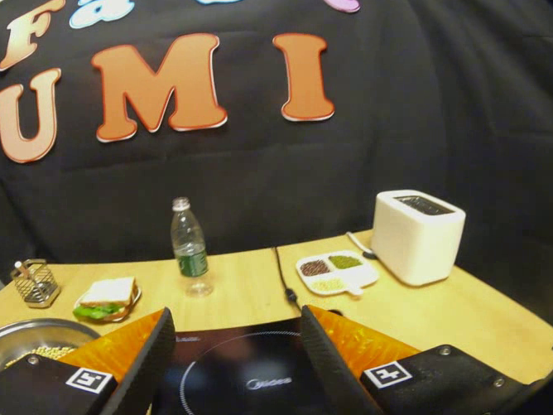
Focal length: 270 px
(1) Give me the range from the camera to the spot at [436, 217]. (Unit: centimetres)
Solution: 41.1 centimetres
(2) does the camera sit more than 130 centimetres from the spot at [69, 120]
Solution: No
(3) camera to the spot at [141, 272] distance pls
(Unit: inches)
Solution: 24.5 inches
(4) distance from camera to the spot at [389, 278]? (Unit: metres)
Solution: 0.503 metres
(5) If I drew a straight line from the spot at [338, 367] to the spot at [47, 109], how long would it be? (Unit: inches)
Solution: 35.5 inches
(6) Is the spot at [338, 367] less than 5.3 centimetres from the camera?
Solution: No
